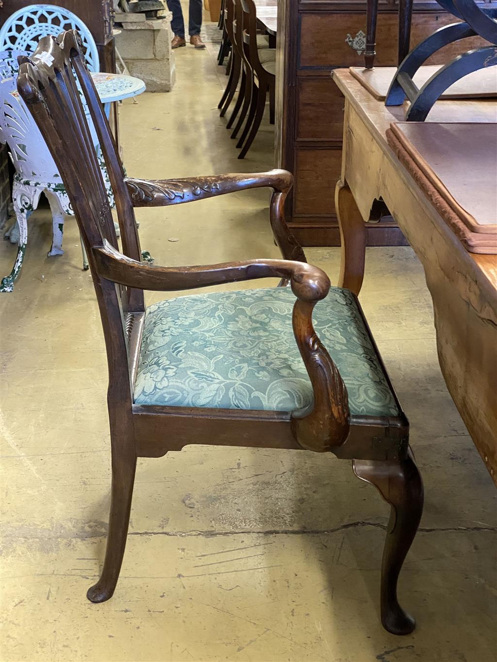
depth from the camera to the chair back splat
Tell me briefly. 1.75 m or so.
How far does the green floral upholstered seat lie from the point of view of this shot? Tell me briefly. The depth is 1.87 m.
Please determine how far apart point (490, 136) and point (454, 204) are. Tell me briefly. They're about 0.29 m apart.
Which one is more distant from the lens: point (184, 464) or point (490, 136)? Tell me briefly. My answer is point (184, 464).
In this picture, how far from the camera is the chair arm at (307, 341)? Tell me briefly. Looks like 1.68 m.
